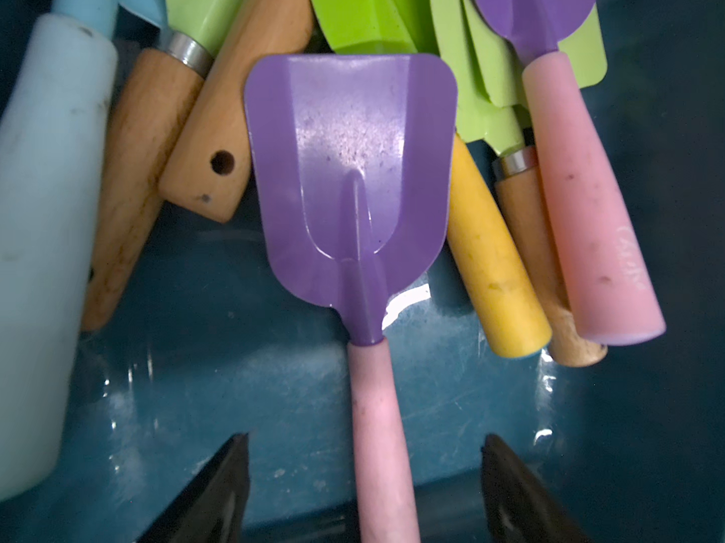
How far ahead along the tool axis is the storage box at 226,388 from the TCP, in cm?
3.5 centimetres

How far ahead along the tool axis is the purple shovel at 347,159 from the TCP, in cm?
5.0 centimetres

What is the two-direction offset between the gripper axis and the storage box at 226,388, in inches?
left by 2.4 inches, then down by 1.1 inches

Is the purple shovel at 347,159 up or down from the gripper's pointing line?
up

